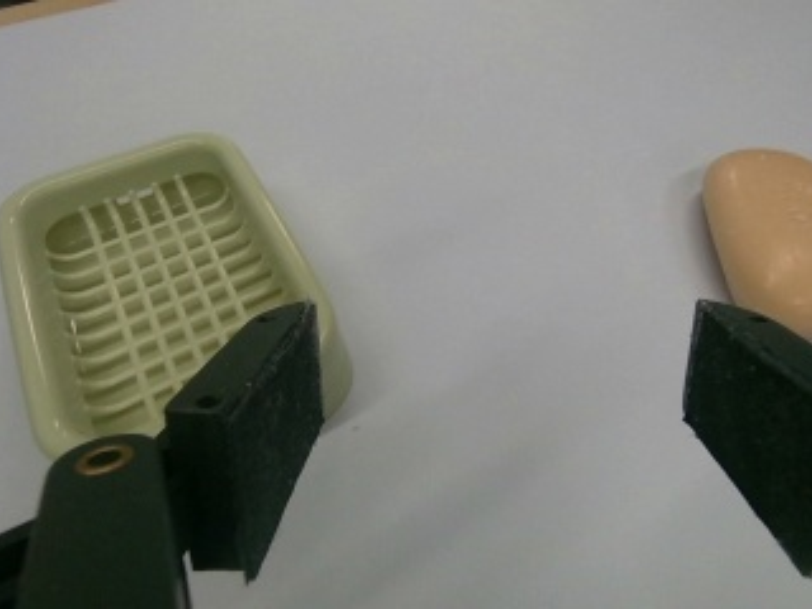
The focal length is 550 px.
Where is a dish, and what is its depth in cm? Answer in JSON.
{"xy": [163, 293], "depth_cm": 19.2}
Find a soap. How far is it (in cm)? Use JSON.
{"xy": [790, 239], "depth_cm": 20.1}
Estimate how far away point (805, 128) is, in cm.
27.9
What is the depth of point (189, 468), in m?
0.067
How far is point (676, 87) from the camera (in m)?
0.297
